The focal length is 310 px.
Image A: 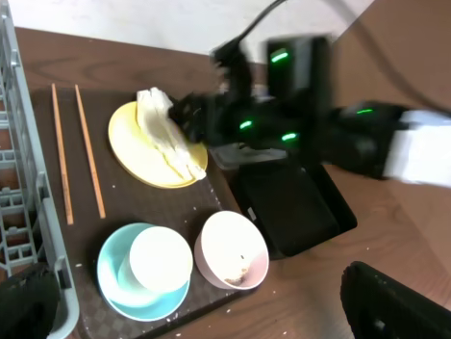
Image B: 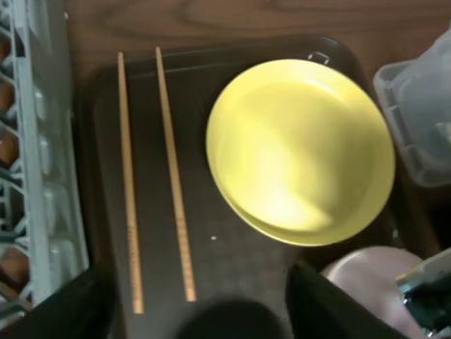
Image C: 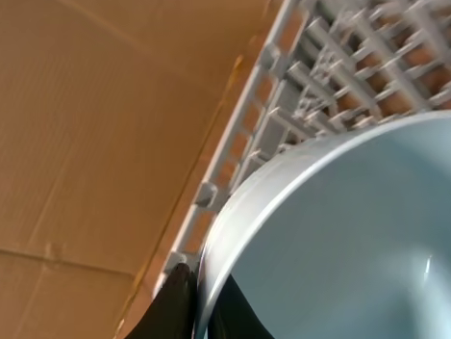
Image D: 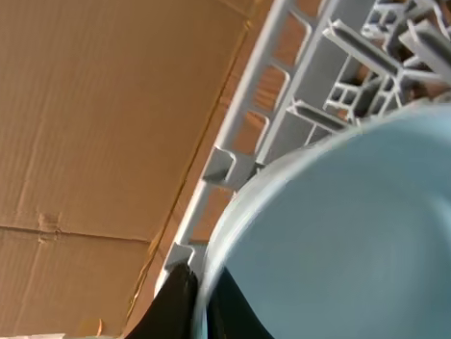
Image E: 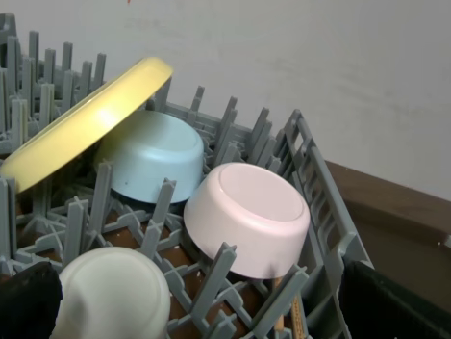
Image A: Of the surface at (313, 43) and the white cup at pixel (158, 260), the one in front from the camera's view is the surface at (313, 43).
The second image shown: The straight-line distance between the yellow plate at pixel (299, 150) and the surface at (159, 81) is 156mm.
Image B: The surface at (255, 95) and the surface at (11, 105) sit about 234mm from each other.
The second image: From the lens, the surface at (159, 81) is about 308mm away.
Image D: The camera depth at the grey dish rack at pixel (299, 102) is 214mm.
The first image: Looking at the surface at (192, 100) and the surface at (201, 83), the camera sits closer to the surface at (192, 100).
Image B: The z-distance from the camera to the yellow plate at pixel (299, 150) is 321mm.
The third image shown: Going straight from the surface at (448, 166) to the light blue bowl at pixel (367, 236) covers 39mm.
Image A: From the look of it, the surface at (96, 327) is 350mm from the camera.
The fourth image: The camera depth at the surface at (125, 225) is 480mm.
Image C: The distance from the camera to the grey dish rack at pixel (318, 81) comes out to 378mm.
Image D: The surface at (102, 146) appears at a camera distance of 410mm.
